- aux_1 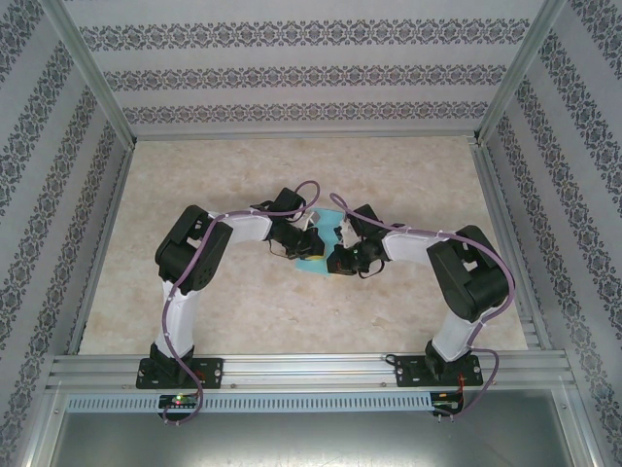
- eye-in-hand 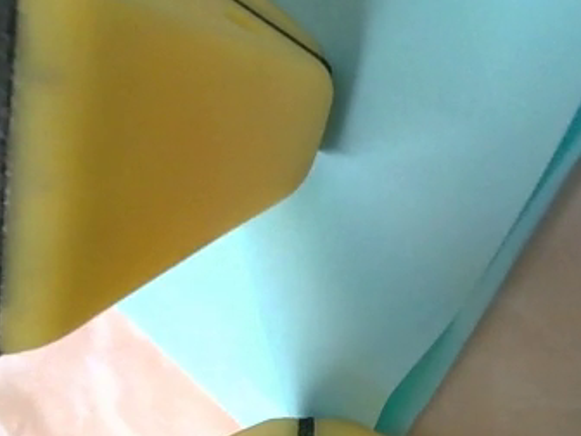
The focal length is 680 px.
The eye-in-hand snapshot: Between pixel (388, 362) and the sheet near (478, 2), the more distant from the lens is pixel (388, 362).
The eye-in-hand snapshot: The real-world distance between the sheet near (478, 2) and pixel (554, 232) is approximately 0.025 m.
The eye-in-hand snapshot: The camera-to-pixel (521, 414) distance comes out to 0.078 m.
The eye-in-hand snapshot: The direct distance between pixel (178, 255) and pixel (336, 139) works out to 0.026 m.
